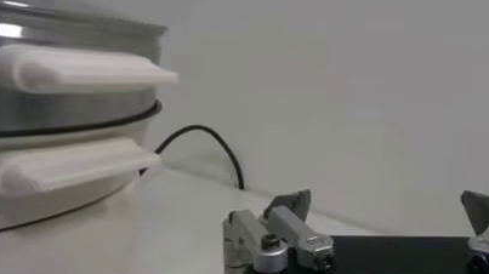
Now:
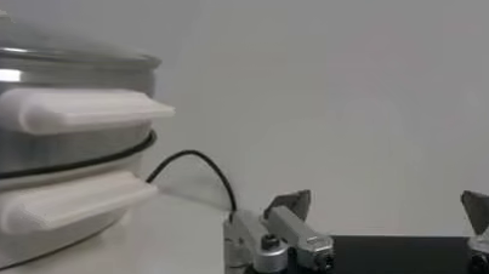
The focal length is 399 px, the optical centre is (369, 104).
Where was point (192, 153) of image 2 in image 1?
[200, 128]
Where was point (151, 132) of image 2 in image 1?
[156, 102]
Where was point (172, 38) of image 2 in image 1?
[182, 11]
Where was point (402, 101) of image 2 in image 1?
[414, 81]
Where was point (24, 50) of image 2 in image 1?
[23, 4]
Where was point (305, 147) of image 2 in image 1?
[313, 126]
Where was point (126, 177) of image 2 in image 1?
[128, 144]
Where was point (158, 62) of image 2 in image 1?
[164, 29]
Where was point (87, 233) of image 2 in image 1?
[89, 199]
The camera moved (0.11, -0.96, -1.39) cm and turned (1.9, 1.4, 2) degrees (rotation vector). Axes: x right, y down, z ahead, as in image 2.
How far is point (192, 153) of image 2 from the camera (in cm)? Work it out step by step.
Same point in image 1: (200, 128)
Lens distortion: small
Without the rotation = (200, 128) rotated by (-1.9, -1.4, -2) degrees = (189, 148)
Shift in y = 148 - 153 = -5 px, too small to triangulate
Estimated depth ≈ 59.8 cm
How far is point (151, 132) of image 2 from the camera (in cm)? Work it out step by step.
Same point in image 1: (156, 102)
Lens distortion: small
Without the rotation = (156, 102) rotated by (-1.9, -1.4, -2) degrees = (143, 123)
Shift in y = 123 - 132 = -9 px, too small to triangulate
Estimated depth ≈ 35.4 cm
